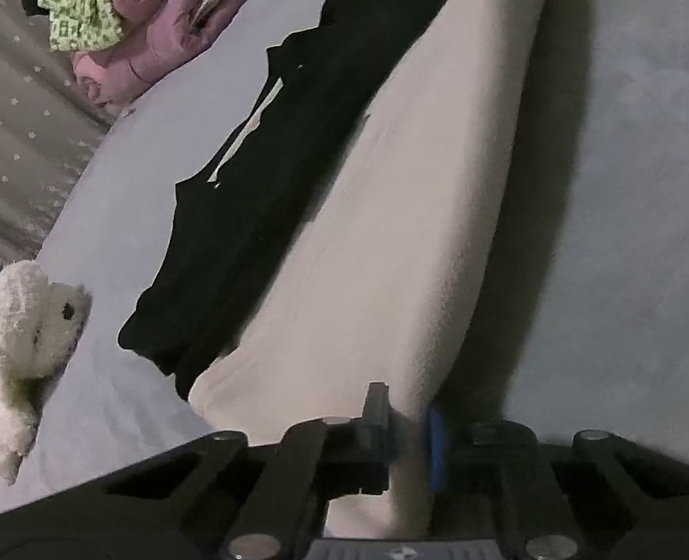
In camera coordinates, the surface at x=72, y=165 has a depth of 85 inches.
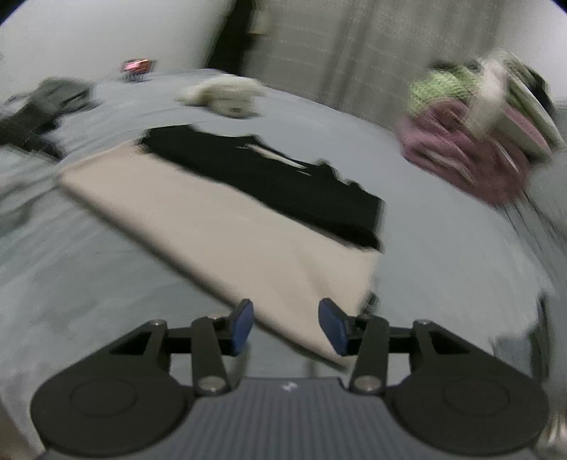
In camera coordinates, the surface at x=391, y=96 has a depth of 80 inches.
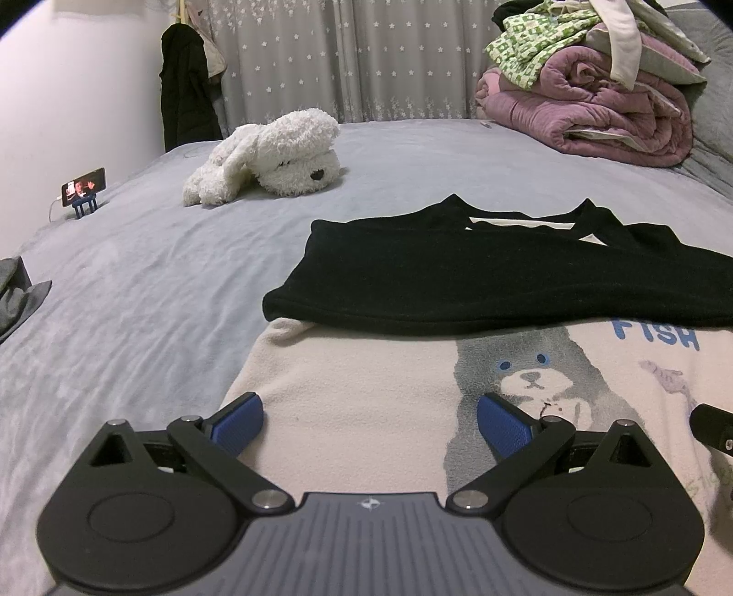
In camera coordinates, the surface at x=320, y=52 has a depth of 69 inches.
